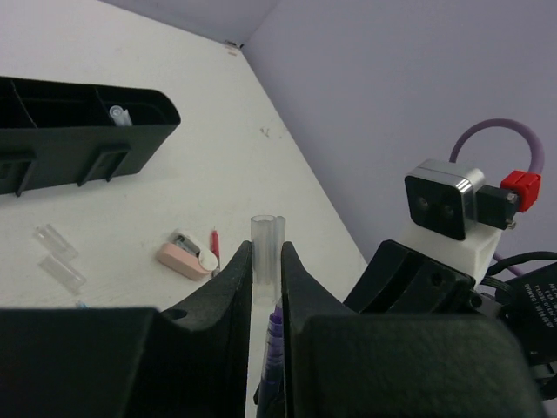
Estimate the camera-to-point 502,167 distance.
~61.1 centimetres
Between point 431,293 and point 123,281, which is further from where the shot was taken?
point 123,281
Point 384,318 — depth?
~3.4 centimetres
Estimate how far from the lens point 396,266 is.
~20.5 centimetres
